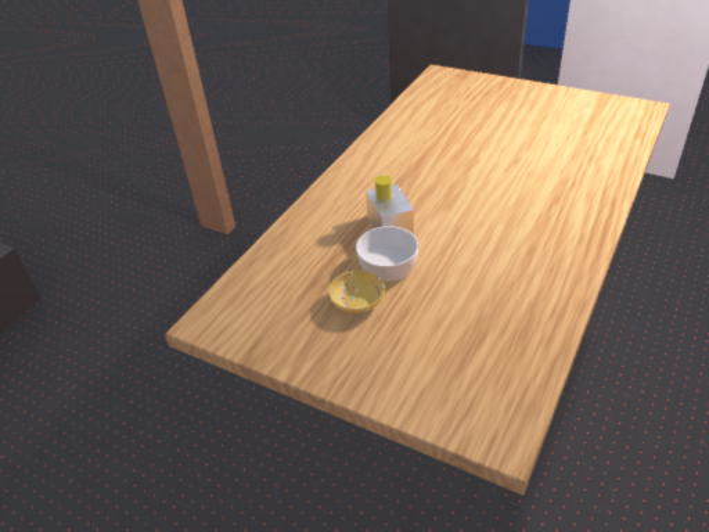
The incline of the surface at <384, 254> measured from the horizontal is 1°.
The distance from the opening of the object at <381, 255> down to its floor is 3.6 cm.
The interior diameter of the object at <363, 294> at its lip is 8.4 cm.
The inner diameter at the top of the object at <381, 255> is 9.8 cm.
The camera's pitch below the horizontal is 41°.
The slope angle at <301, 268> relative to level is 0°.
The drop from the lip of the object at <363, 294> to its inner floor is 2.4 cm.
